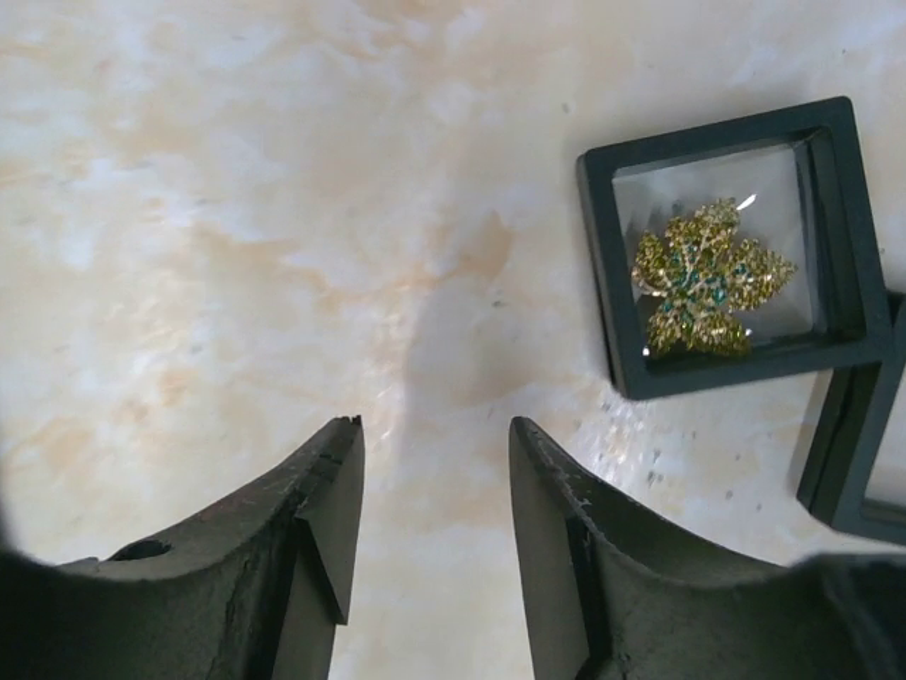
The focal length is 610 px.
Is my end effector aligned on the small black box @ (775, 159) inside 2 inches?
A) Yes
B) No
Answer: B) No
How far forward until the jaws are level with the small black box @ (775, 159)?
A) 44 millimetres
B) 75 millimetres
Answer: B) 75 millimetres
